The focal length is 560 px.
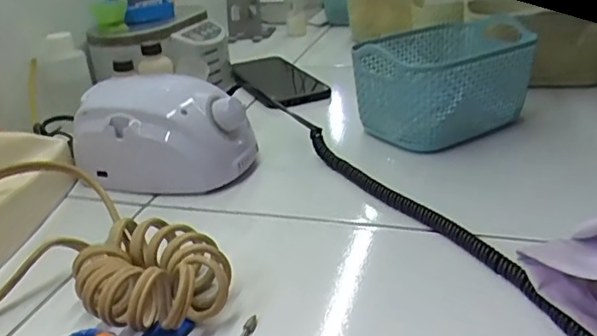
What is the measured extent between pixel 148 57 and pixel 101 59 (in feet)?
0.305

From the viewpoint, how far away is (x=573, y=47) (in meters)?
0.639

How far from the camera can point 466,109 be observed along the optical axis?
1.596 feet

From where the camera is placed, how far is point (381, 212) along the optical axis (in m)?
0.421

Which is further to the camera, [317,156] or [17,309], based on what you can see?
[317,156]

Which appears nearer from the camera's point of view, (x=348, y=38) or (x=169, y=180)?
(x=169, y=180)

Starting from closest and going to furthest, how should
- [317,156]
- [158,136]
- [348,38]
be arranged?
[158,136] → [317,156] → [348,38]

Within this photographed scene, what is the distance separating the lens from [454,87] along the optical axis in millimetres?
467

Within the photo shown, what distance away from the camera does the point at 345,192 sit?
18.37 inches

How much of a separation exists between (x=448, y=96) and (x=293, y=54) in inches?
18.73

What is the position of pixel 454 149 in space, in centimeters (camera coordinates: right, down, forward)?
(14.2, -1.7, 50.8)

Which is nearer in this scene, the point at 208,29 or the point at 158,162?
the point at 158,162

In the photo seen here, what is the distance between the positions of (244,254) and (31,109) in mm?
281

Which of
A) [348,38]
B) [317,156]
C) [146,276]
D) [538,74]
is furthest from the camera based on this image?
[348,38]

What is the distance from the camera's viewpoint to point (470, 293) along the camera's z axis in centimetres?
35.9

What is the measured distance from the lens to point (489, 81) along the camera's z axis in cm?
48.8

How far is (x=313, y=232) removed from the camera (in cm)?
40.2

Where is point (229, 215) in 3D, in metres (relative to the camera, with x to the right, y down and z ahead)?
(-0.053, 0.036, 0.426)

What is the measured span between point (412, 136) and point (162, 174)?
216mm

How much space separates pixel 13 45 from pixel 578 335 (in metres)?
0.531

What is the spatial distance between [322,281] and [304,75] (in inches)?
14.52

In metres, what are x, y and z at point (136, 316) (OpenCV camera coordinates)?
(-0.085, 0.078, 0.291)

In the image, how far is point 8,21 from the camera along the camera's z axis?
1.742ft
